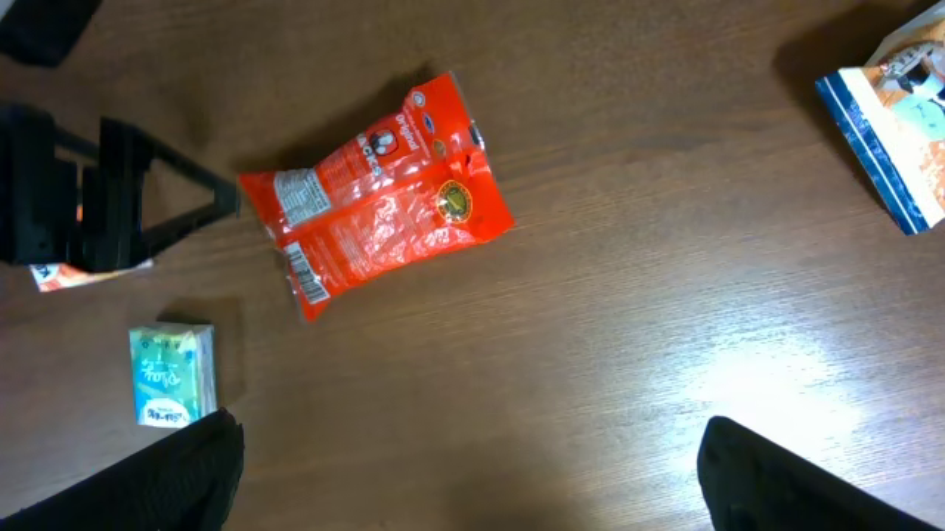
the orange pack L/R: left
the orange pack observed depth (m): 0.313
